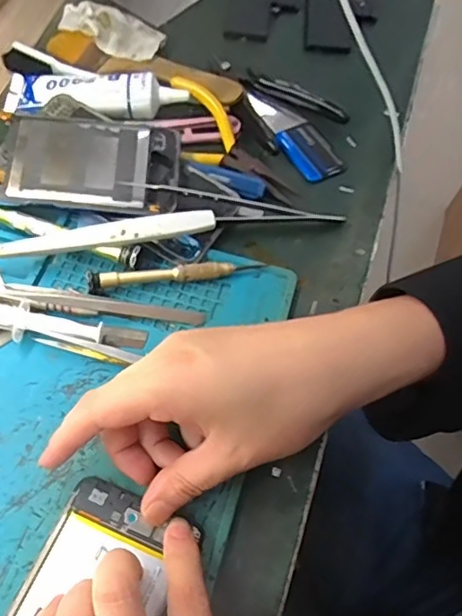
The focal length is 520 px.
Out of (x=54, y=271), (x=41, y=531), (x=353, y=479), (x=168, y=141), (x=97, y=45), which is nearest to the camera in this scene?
(x=41, y=531)

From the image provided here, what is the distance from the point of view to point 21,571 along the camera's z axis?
233mm

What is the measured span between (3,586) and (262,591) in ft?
0.43

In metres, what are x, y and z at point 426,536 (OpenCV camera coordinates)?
(0.187, 0.222, 0.492)

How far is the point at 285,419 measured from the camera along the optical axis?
0.22m

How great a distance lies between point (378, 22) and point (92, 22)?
0.788 feet

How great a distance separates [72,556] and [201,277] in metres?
0.19

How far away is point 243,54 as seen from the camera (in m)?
0.50

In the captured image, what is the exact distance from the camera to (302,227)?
38.2cm

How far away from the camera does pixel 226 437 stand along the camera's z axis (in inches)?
8.93

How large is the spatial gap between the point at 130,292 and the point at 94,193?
2.85 inches

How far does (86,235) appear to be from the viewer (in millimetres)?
337

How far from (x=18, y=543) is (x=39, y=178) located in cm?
23.6

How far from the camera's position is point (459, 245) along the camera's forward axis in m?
1.18

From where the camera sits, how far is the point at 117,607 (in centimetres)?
17.8

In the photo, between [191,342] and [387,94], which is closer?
[191,342]

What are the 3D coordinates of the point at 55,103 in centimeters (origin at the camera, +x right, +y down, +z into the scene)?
(-12.8, -14.0, 40.0)

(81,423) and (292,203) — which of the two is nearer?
(81,423)

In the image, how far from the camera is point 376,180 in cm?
41.6

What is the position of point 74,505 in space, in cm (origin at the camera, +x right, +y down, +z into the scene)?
(-8.1, 10.2, 24.9)

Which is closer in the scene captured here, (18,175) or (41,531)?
(41,531)

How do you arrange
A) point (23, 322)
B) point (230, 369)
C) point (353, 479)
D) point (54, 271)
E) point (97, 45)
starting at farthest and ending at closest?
1. point (353, 479)
2. point (97, 45)
3. point (54, 271)
4. point (23, 322)
5. point (230, 369)

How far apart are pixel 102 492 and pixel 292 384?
4.55 inches
